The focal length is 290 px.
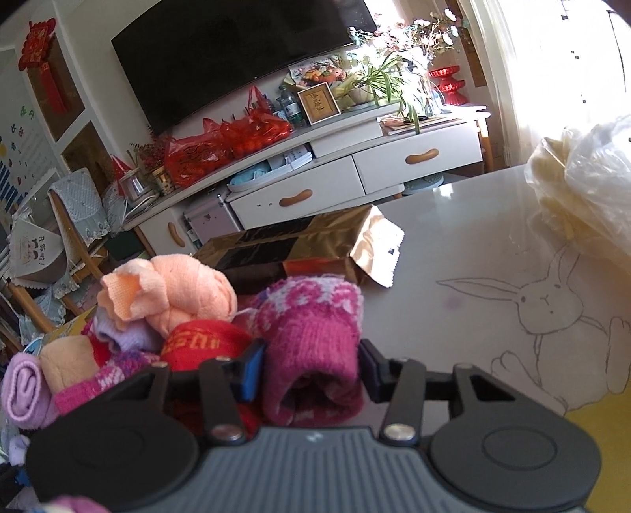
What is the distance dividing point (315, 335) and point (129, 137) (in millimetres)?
1815

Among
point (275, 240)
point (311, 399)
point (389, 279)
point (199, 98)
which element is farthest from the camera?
point (199, 98)

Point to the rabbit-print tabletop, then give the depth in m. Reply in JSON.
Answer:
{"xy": [473, 244], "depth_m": 0.207}

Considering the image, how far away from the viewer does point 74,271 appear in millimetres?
1306

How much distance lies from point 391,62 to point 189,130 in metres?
1.044

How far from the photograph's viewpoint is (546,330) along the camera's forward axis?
5.04 inches

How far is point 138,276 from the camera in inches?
7.18

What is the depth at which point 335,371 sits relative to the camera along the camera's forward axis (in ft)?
0.344

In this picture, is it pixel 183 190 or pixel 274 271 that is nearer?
pixel 274 271

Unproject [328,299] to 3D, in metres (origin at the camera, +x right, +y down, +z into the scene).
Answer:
(0.007, 0.010, 0.135)

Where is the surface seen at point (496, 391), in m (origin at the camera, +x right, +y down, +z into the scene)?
(0.052, 0.033, 0.068)

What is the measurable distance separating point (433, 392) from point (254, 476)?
0.063m

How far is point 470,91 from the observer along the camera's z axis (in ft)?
3.547

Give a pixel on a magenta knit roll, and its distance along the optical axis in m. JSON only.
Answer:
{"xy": [312, 339], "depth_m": 0.113}

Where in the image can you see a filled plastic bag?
[584, 197]

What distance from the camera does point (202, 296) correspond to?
21.6cm

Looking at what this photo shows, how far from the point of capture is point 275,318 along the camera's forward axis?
13.4 centimetres

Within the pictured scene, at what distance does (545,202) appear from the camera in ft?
0.606

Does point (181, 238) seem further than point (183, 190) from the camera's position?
Yes

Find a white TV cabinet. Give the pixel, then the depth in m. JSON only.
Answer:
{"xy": [355, 177], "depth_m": 1.142}

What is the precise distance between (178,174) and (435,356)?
4.200 feet
